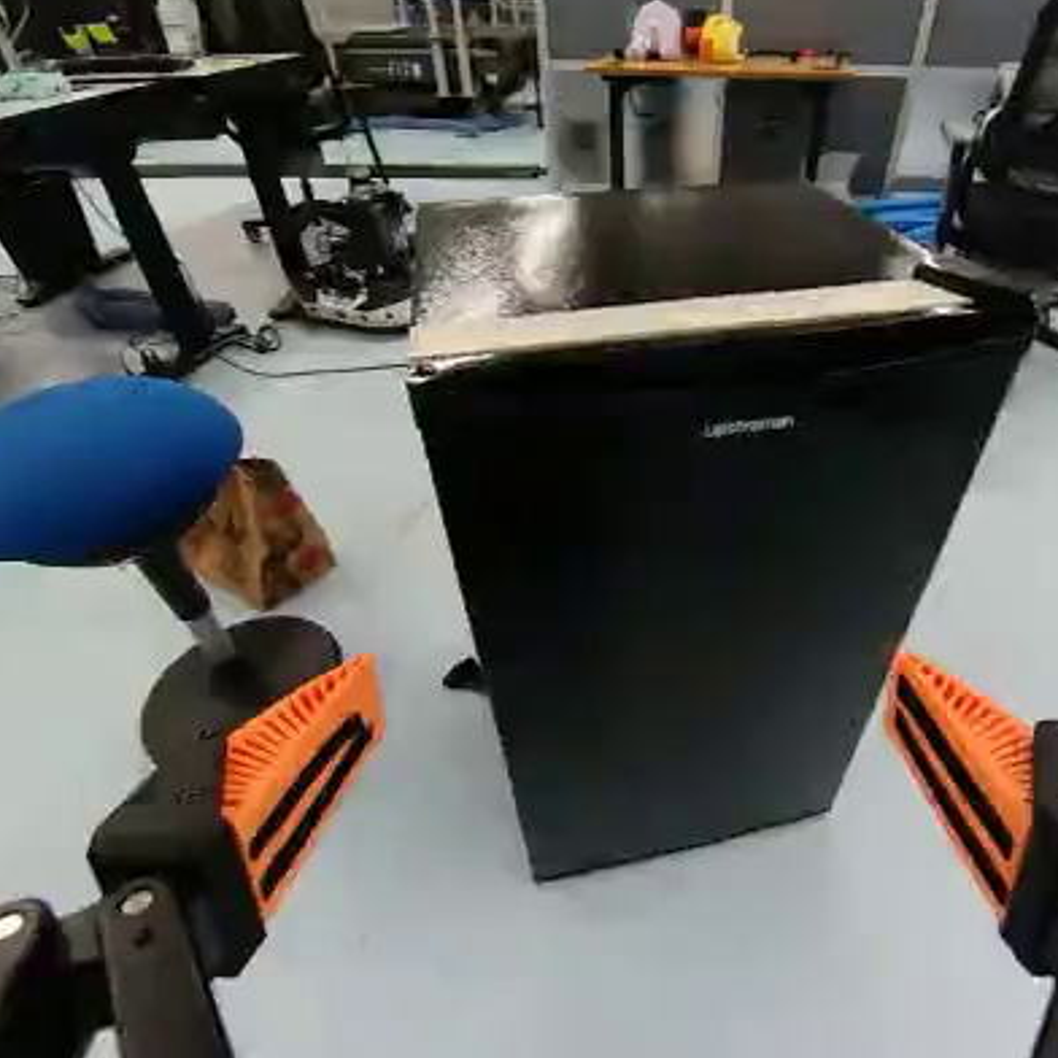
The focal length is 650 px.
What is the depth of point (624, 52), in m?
2.65
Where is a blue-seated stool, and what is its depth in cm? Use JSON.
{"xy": [76, 470], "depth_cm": 66.7}
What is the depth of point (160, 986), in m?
0.09
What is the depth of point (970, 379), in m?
0.49
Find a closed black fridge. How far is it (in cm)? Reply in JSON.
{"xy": [684, 614], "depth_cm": 58.8}
